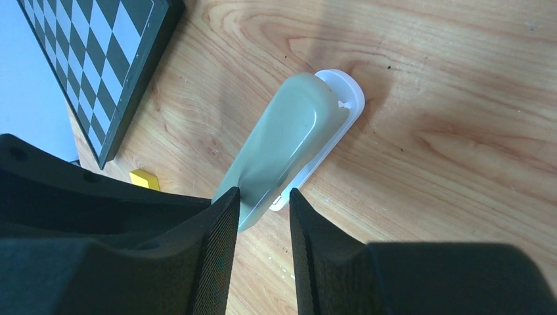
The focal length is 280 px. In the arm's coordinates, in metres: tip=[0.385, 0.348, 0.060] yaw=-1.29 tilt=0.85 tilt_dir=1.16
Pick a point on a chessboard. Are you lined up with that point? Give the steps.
Chessboard: pixel (103, 37)
Spot straight below the gripper: (264, 193)
Offset right in the image: about -0.217 m
Offset up in the image: about 0.080 m
Image right, in the arm's axes = (cos(yaw), sin(yaw)) = (cos(-1.29), sin(-1.29)) = (0.277, -0.961)
Image up, in the arm's axes = (-sin(yaw), cos(yaw)) = (0.961, 0.277)
Move = offset right * image right + offset up * image up = -0.217 * (0.277, -0.961) + 0.080 * (0.961, 0.277) = (0.017, 0.231) m
Target = tip + move = (0.385, 0.348) + (0.017, 0.231) = (0.402, 0.579) m
Length of the move = sqrt(0.017^2 + 0.231^2) = 0.232 m
Lined up (within 0.02 m)? 0.232 >= 0.02, so no
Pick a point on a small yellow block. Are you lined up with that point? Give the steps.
Small yellow block: pixel (138, 176)
Spot straight below the gripper: (264, 193)
Offset right in the image: about -0.240 m
Offset up in the image: about -0.077 m, ignoring height (the point only appears above the landing spot because of the viewpoint)
Image right, in the arm's axes = (cos(yaw), sin(yaw)) = (cos(-1.29), sin(-1.29)) = (0.277, -0.961)
Image up, in the arm's axes = (-sin(yaw), cos(yaw)) = (0.961, 0.277)
Move = offset right * image right + offset up * image up = -0.240 * (0.277, -0.961) + (-0.077) * (0.961, 0.277) = (-0.140, 0.209) m
Target = tip + move = (0.385, 0.348) + (-0.140, 0.209) = (0.245, 0.557) m
Length of the move = sqrt((-0.140)^2 + 0.209^2) = 0.252 m
Lined up (within 0.02 m)? 0.252 >= 0.02, so no
